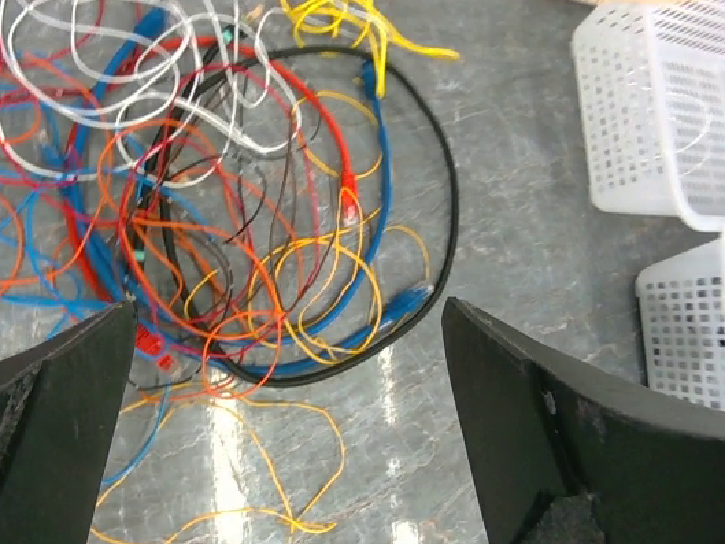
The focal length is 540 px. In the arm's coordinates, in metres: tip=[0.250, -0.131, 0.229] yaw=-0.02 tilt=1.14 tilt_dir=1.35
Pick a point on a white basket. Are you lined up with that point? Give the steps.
White basket: at (650, 62)
Going straight down, the gripper lands at: (160, 344)
Gap right in the picture ≈ 0.369 m
Gap up in the picture ≈ 0.231 m
Picture right, in the arm's axes = (cos(yaw), sin(yaw)) = (cos(-0.02), sin(-0.02)) = (1.000, -0.020)
Picture up, in the arm's axes = (-sin(yaw), cos(yaw)) = (0.020, 1.000)
Move = gap right × picture right + gap up × picture up = 0.369 × (1.000, -0.020) + 0.231 × (0.020, 1.000) = (0.374, 0.224) m
Goal = tip + move = (0.250, -0.131) + (0.374, 0.224) = (0.624, 0.093) m
Length of the move = √(0.374² + 0.224²) = 0.436 m
Lined up (within 0.02 m)? 0.436 ≥ 0.02, so no
